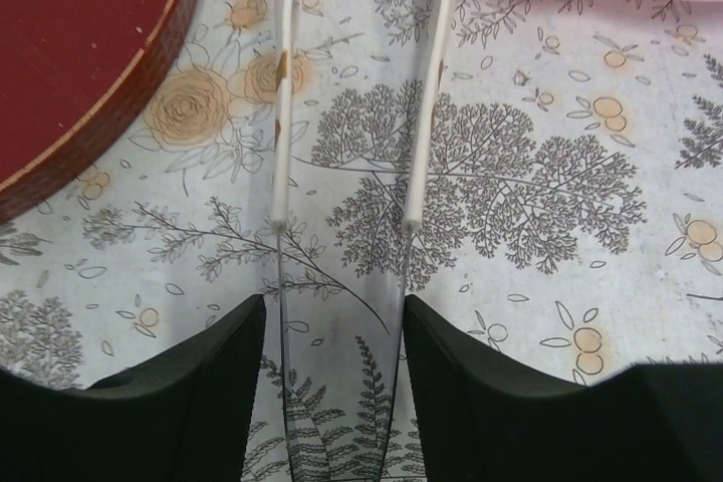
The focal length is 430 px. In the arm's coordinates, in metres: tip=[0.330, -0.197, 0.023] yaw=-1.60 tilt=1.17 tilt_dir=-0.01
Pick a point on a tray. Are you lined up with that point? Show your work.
Tray: pixel (14, 100)
Spot straight below the gripper: (337, 305)
Error right in the picture: about -0.148 m
Error up in the picture: about 0.094 m
Picture right, in the arm's axes = (cos(yaw), sin(yaw)) = (cos(-1.60), sin(-1.60)) = (-0.029, -1.000)
Picture up, in the arm's axes = (-sin(yaw), cos(yaw)) = (1.000, -0.029)
Move = error right * picture right + error up * picture up = -0.148 * (-0.029, -1.000) + 0.094 * (1.000, -0.029) = (0.098, 0.145) m
New position = tip + move = (0.330, -0.197) + (0.098, 0.145) = (0.428, -0.052) m
Distance to move = sqrt(0.098^2 + 0.145^2) = 0.175 m
Lined up (within 0.02 m)? 0.175 >= 0.02, so no
